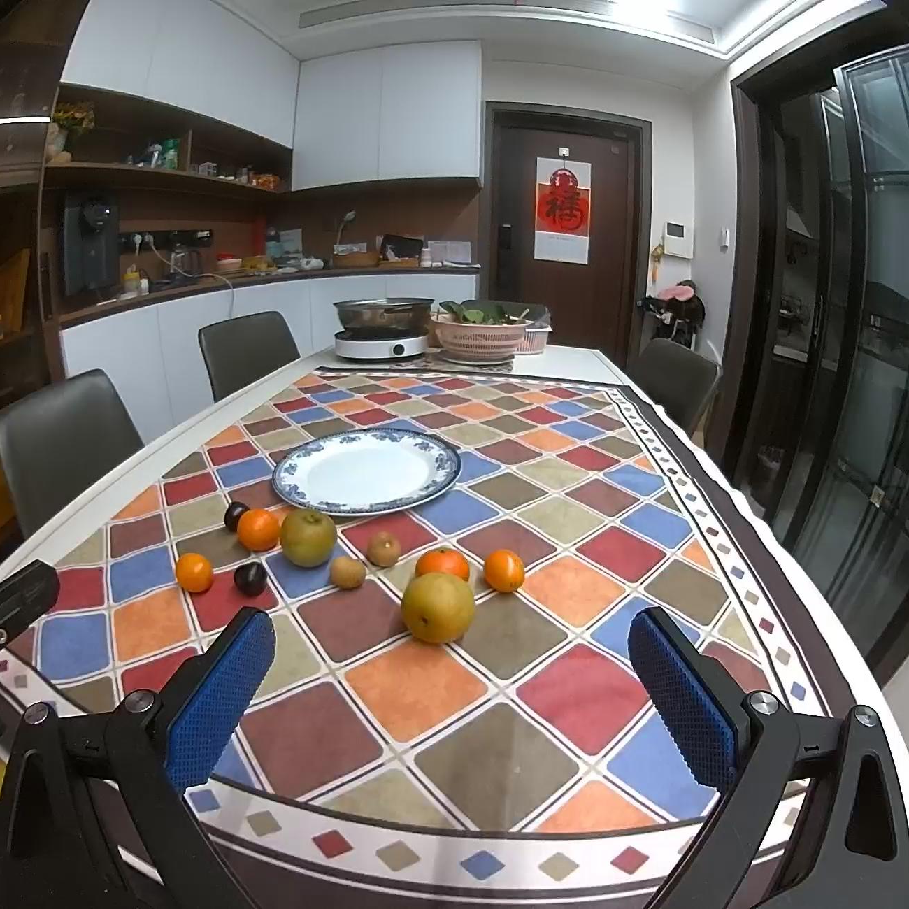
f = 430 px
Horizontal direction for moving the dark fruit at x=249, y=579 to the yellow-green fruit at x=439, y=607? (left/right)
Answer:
Right
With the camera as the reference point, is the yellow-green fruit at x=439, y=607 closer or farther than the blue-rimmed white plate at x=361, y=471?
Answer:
Closer
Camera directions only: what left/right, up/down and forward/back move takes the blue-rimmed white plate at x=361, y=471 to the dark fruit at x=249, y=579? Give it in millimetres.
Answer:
Left: 52 millimetres, down: 88 millimetres, back: 195 millimetres
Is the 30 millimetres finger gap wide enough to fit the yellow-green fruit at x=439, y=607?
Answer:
No
